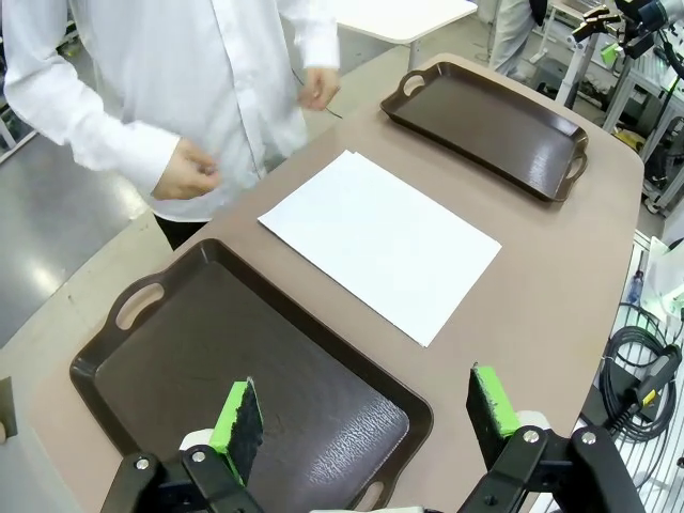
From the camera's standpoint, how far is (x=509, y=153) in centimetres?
67.5

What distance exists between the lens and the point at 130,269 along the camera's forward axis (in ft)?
4.781

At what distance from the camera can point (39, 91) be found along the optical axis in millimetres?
354

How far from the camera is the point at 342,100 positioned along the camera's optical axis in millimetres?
2090

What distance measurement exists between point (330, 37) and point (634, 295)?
2.626 ft

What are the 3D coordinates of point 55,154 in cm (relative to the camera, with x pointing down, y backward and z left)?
(-67.0, -187.3, 178.9)

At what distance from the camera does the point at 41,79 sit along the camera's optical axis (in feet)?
1.152

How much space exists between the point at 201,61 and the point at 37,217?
181.1 centimetres

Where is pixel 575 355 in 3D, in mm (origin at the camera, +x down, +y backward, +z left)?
(133, -468, -331)

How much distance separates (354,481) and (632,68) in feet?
7.318

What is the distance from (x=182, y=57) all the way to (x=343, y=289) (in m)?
0.400

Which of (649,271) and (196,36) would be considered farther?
(649,271)

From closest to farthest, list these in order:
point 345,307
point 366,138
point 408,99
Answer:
point 345,307 → point 366,138 → point 408,99

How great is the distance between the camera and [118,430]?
384 millimetres

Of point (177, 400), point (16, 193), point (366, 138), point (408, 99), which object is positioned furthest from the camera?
point (16, 193)

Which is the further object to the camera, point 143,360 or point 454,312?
point 454,312

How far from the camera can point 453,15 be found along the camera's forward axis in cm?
107.8

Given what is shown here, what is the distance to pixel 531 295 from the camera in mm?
519

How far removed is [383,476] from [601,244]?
20.91 inches

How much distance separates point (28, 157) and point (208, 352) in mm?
2499

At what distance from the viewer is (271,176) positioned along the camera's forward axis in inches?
24.59

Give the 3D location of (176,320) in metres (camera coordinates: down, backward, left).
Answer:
(0.077, -0.477, 0.219)

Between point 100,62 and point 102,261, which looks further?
point 102,261
